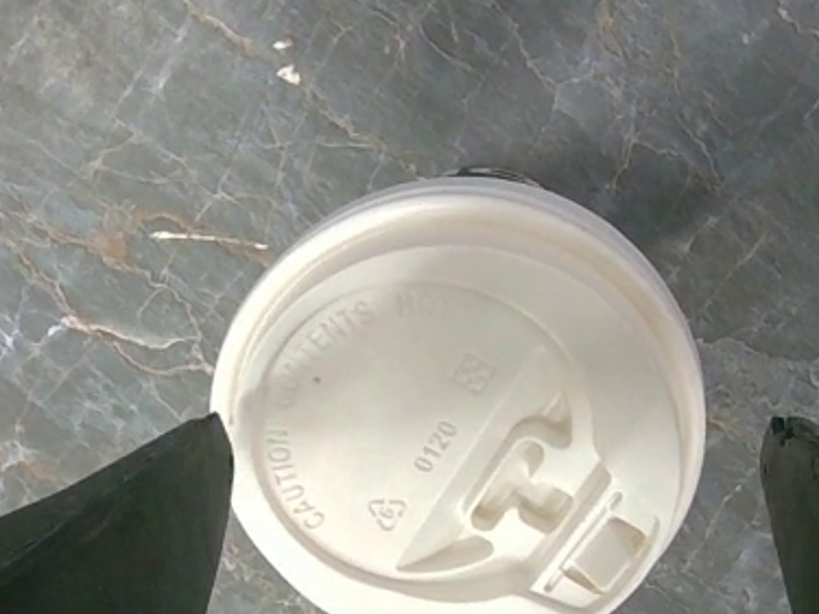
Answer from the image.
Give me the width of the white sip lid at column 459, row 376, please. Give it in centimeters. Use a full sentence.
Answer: The real-world width of the white sip lid at column 459, row 376 is close to 8.4 centimeters.
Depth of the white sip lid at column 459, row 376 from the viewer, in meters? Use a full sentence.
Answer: The distance from the camera to the white sip lid at column 459, row 376 is 0.160 meters.
